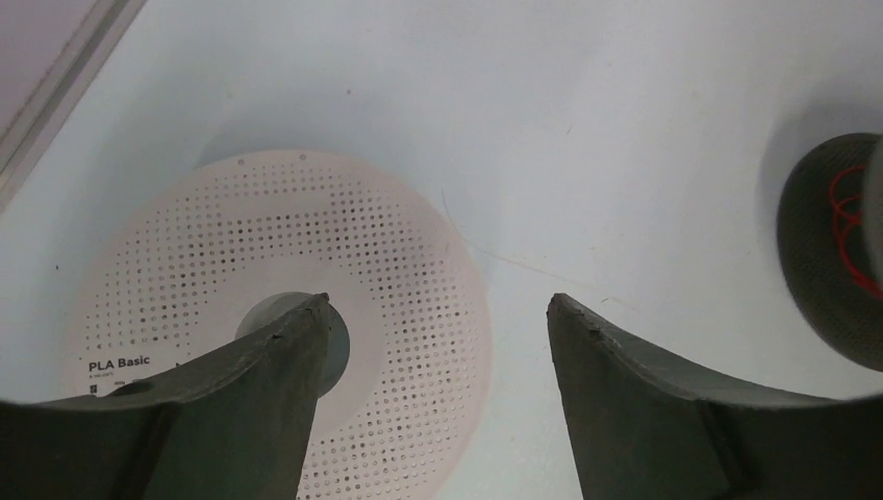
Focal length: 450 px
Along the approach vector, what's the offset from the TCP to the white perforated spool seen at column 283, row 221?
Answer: About 7.2 centimeters, forward only.
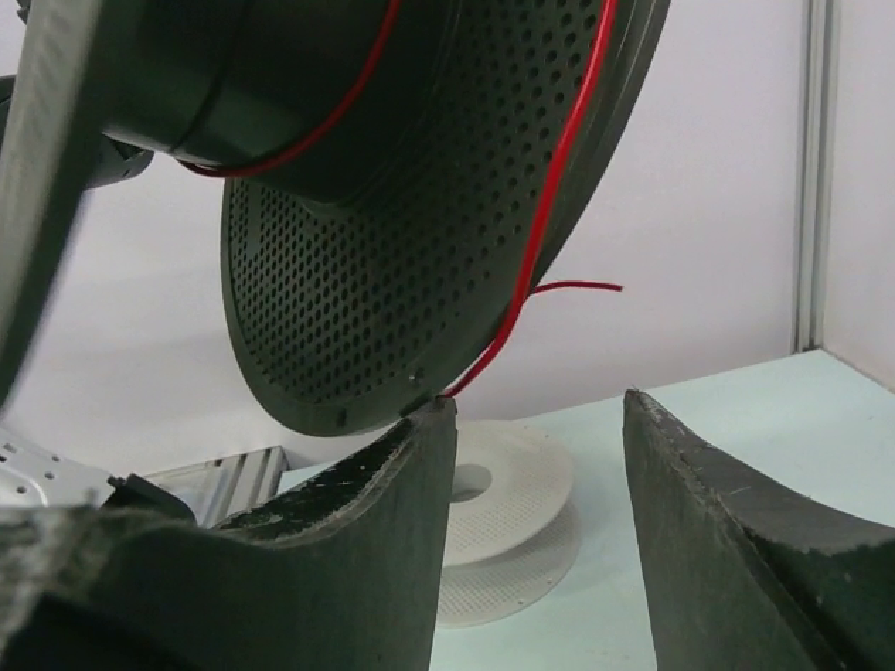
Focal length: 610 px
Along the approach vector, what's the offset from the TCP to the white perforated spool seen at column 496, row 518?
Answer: About 11.3 centimeters, forward only.
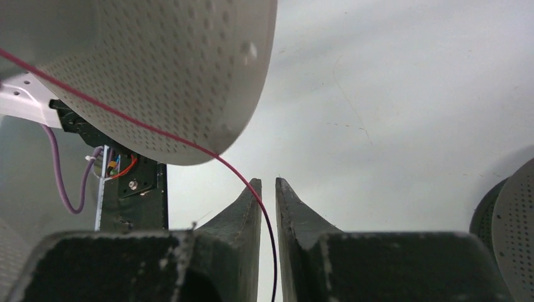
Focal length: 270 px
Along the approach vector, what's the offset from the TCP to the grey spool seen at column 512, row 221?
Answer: About 1.4 centimeters, forward only.
